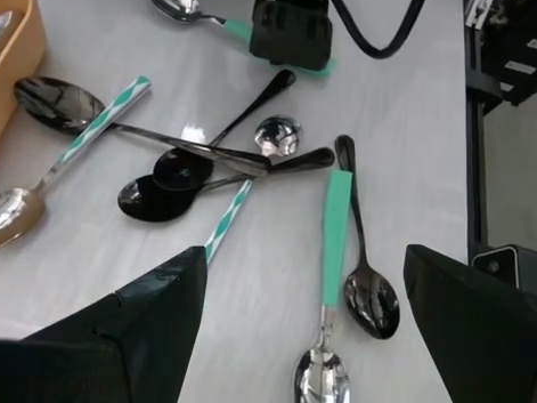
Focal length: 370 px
Suppose the black spoon @ (366, 291) and a cup placed at the exact middle of the image trade positions. Which way does the black spoon @ (366, 291) travel, right or left?

Left.

Scanning the photo from its left edge to its right, does the centre come before or after the black spoon @ (366, 291)?

Before.

